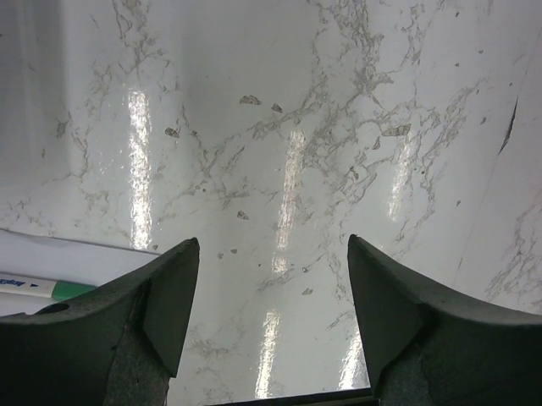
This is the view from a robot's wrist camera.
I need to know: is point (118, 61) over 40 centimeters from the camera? No
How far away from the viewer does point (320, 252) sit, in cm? Approximately 30.6 centimeters
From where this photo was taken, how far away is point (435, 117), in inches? Approximately 11.1 inches
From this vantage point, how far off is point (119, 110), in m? Approximately 0.227 meters
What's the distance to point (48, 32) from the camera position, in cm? Approximately 20.3 centimeters
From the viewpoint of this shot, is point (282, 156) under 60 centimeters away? Yes
